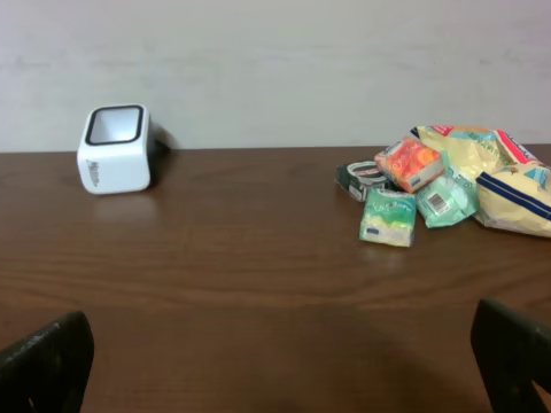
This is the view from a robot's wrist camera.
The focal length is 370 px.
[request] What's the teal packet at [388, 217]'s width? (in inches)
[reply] 1.9
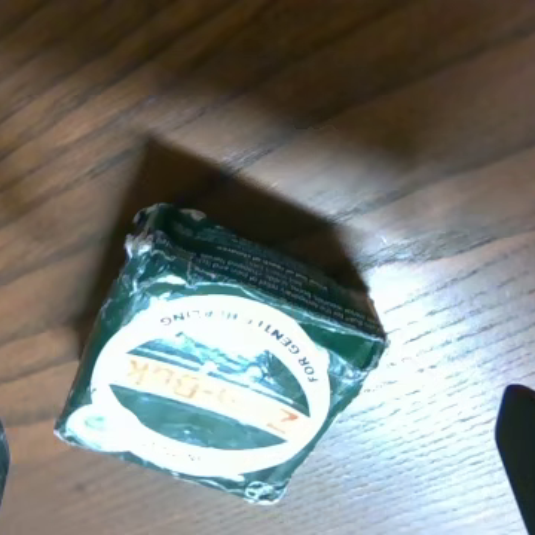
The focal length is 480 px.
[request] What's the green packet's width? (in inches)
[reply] 2.4
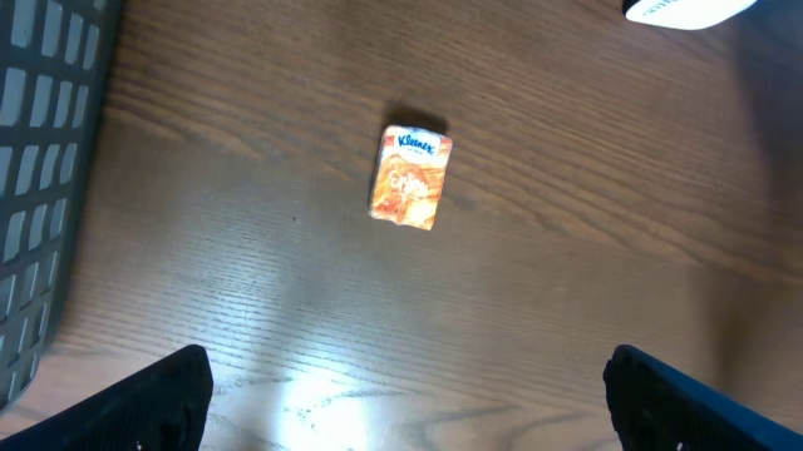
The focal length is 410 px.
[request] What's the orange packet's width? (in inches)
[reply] 2.1
